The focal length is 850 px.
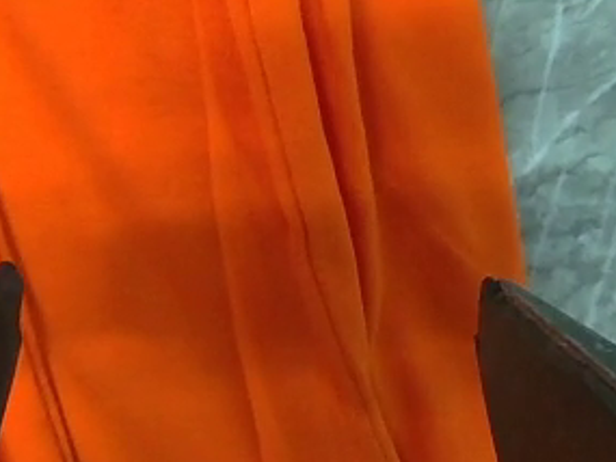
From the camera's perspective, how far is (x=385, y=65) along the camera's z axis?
0.629 feet

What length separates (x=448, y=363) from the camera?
0.677ft

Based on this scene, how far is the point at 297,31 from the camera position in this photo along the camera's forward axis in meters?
0.172

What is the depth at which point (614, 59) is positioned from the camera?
0.210 metres

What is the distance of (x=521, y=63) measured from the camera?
20.5cm

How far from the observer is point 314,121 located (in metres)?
0.176

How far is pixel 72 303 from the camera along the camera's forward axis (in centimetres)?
18.8

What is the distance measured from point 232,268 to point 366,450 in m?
0.053

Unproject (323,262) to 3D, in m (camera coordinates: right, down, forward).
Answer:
(0.003, 0.007, 0.187)

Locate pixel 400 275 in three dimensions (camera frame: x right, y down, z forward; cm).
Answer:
(2.2, 1.0, 20.0)

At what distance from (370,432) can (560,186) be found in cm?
7.7

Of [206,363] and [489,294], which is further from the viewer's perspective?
[206,363]

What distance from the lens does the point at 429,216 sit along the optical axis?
0.657 feet

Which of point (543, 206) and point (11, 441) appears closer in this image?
point (11, 441)

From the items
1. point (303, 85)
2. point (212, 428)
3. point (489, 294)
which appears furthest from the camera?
point (212, 428)

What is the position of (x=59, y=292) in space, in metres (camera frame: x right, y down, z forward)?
(-0.055, 0.014, 0.188)

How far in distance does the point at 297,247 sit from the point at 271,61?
0.042 m

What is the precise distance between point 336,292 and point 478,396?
49 mm

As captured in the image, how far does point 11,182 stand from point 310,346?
0.075 metres

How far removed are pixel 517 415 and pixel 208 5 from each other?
0.349 ft

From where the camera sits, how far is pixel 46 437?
191 mm

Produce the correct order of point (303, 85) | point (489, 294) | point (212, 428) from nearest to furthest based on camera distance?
1. point (489, 294)
2. point (303, 85)
3. point (212, 428)
